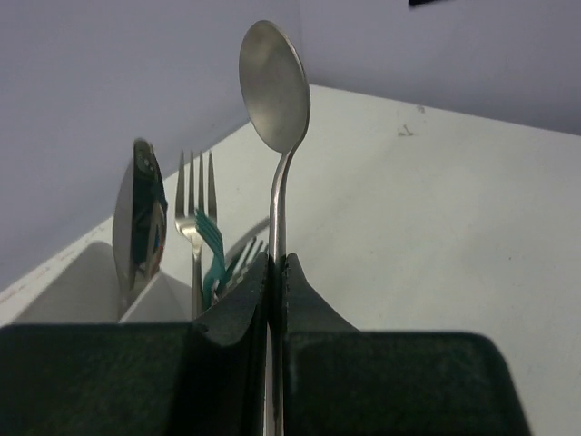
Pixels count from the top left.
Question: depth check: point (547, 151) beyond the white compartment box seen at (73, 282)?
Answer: Yes

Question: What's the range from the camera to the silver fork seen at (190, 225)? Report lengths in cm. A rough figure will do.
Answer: 23 cm

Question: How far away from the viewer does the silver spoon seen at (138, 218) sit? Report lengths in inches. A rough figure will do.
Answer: 9 in

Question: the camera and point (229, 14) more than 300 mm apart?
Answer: Yes

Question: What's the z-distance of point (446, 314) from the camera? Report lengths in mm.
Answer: 319 mm

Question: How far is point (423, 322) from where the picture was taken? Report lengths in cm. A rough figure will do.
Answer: 32 cm

